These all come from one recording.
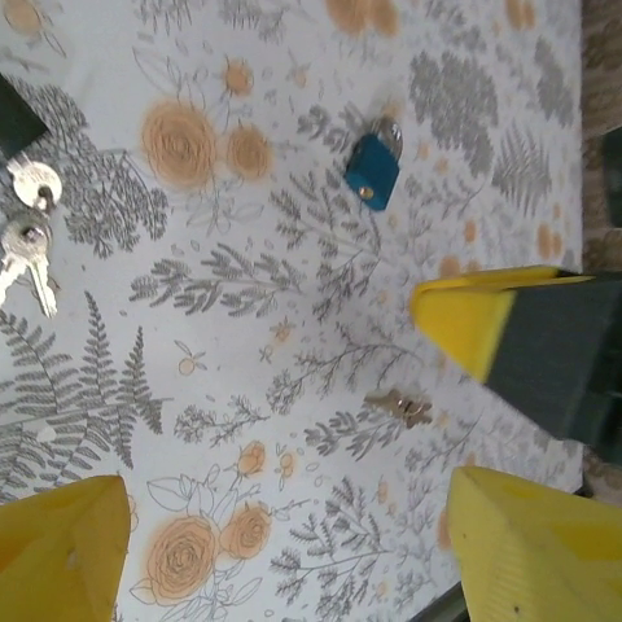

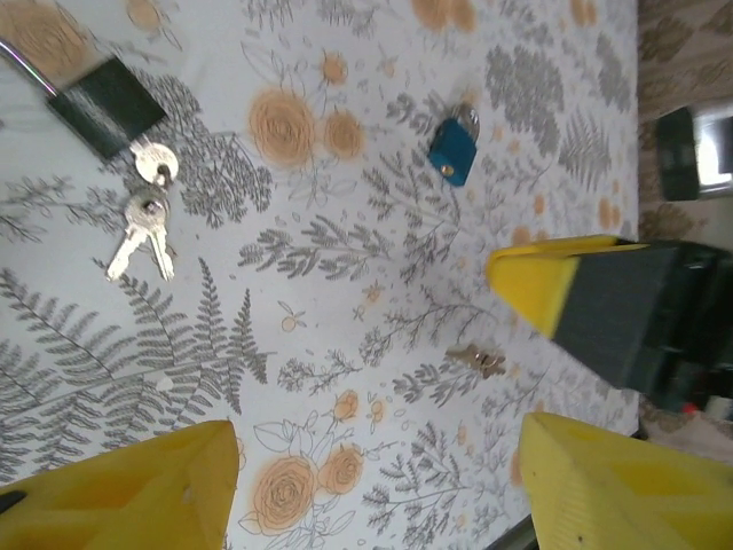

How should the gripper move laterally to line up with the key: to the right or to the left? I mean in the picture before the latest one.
left
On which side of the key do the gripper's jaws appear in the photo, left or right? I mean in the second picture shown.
right
